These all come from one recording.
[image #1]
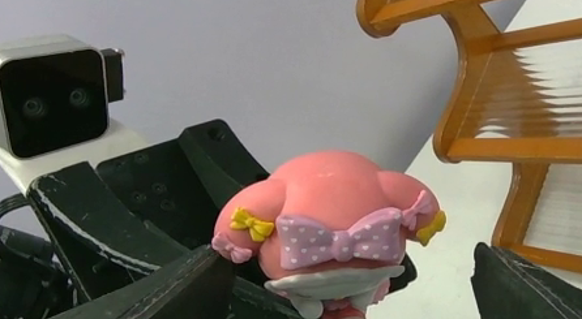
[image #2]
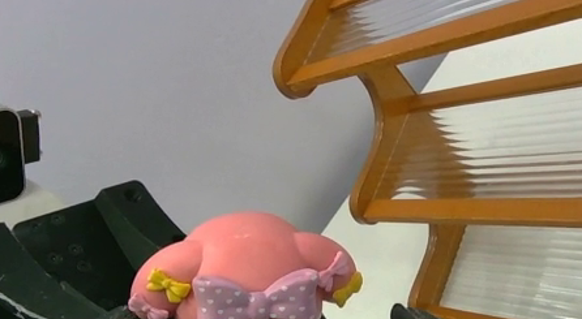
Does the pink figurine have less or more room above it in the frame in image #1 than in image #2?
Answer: less
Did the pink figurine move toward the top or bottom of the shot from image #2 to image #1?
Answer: top
